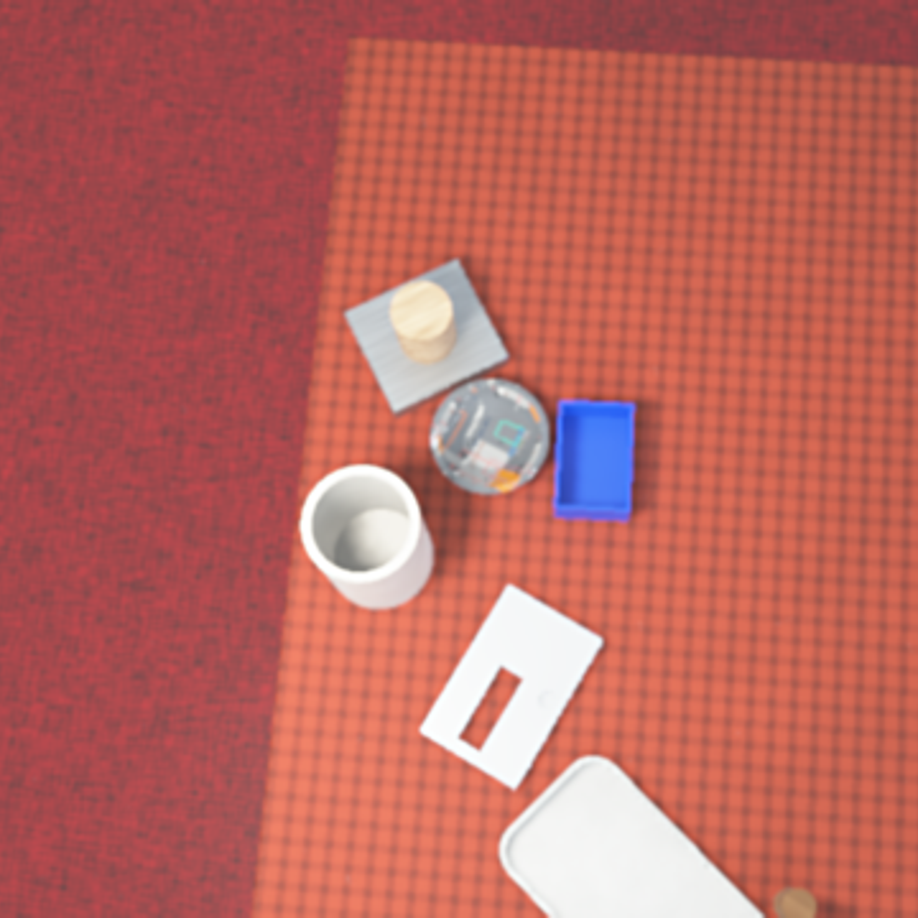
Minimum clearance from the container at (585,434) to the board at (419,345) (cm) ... 5 cm
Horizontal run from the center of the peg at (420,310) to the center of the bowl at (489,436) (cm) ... 9 cm
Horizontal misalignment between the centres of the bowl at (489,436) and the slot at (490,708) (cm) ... 19 cm
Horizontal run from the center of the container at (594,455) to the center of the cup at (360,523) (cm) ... 17 cm
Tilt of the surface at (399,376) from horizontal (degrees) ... 0 deg
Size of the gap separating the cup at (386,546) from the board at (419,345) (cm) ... 6 cm
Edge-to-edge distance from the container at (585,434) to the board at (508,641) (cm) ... 6 cm
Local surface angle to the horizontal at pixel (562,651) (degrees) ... 0 deg
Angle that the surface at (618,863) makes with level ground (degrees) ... 0 deg
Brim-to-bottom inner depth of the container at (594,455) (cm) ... 3 cm
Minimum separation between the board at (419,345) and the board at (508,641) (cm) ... 15 cm
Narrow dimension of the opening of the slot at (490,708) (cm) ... 2 cm
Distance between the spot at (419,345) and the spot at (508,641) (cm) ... 22 cm
